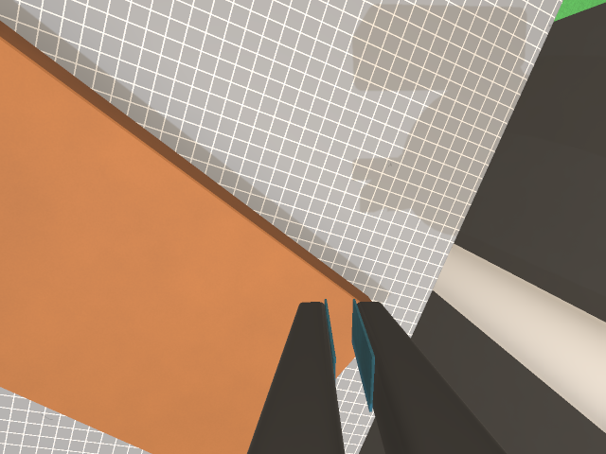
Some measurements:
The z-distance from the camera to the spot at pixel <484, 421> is 0.526 m.
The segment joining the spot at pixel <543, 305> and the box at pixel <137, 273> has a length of 0.421 m.
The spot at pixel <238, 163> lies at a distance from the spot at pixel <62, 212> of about 0.086 m.
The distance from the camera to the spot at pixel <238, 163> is 0.188 m.
